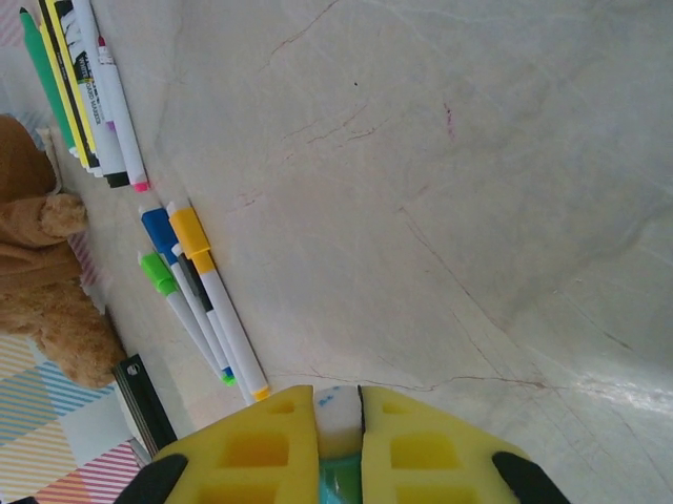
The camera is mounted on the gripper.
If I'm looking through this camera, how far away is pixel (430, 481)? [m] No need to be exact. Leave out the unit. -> 0.06
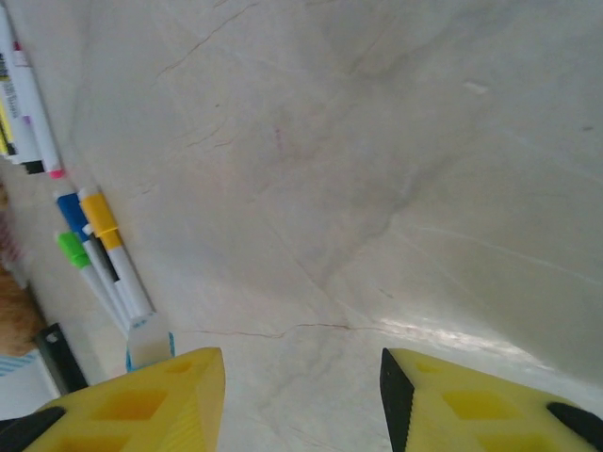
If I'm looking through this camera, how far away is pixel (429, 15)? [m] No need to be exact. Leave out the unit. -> 0.08
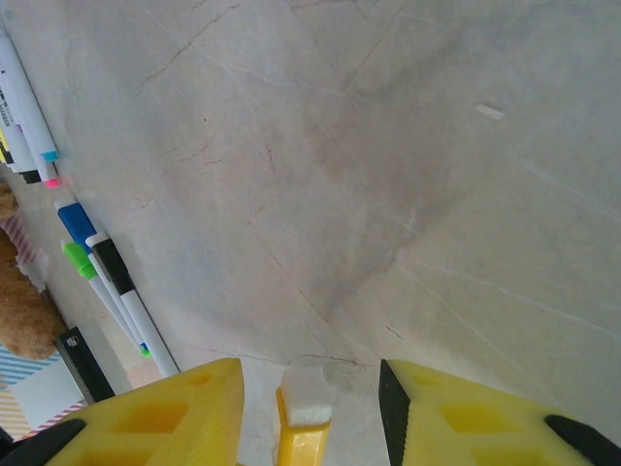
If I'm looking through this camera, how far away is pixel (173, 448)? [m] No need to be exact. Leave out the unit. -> 0.06
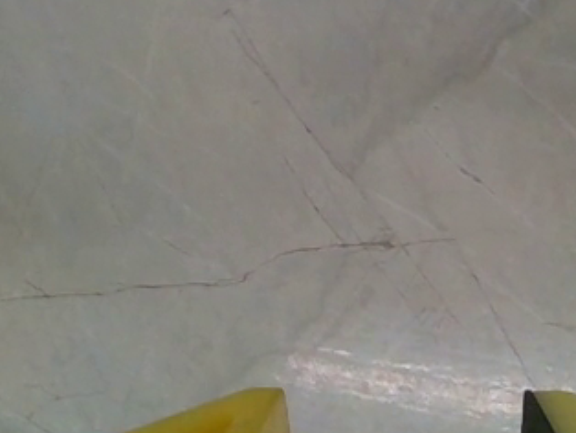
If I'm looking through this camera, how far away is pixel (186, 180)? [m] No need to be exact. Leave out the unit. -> 0.17
